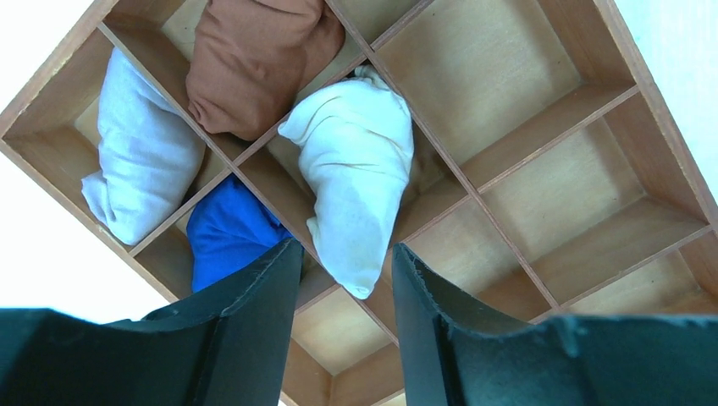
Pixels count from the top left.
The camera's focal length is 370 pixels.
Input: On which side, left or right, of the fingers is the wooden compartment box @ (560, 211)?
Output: right
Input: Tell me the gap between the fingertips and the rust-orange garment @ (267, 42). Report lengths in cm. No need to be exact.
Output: 10
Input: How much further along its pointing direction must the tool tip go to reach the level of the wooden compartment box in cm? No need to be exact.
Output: 6
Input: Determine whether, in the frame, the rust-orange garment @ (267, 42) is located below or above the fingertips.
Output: above
